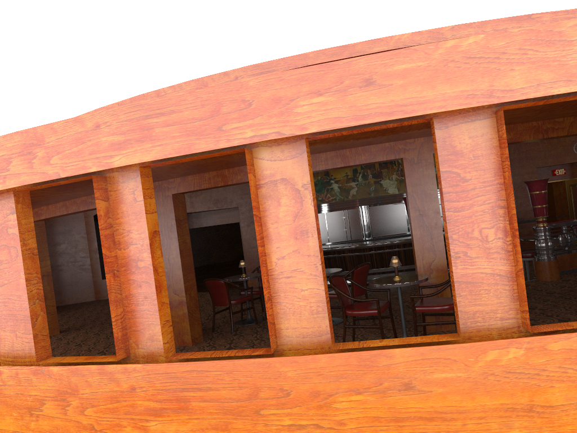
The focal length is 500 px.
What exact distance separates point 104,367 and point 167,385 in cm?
56

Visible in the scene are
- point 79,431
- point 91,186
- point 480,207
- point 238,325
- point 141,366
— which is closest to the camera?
point 480,207

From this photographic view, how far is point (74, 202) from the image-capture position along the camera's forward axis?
769cm

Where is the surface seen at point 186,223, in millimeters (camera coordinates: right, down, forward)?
(-1411, 1, 6892)

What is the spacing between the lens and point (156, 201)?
680 cm

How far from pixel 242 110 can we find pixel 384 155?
9.28ft

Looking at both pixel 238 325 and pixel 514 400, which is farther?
pixel 238 325

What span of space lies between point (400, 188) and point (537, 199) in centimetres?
734

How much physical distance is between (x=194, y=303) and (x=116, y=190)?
3215 millimetres

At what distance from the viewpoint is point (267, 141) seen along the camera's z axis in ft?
11.7

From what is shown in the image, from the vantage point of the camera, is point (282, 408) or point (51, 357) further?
point (51, 357)

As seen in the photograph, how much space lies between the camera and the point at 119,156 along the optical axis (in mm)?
3664

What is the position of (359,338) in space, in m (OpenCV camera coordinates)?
(0.84, 1.37, 5.95)

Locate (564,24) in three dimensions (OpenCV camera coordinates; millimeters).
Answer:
(1679, -1208, 3036)

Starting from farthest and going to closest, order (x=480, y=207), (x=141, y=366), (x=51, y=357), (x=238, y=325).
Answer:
1. (x=238, y=325)
2. (x=51, y=357)
3. (x=141, y=366)
4. (x=480, y=207)

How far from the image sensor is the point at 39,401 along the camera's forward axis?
4.07m

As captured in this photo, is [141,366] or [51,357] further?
[51,357]

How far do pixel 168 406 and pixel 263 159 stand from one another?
6.30 ft

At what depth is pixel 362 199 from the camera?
49.9 feet

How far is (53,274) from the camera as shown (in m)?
13.3

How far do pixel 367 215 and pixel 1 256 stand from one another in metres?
11.9

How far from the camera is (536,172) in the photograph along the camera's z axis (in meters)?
15.0

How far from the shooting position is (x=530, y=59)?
10.1ft
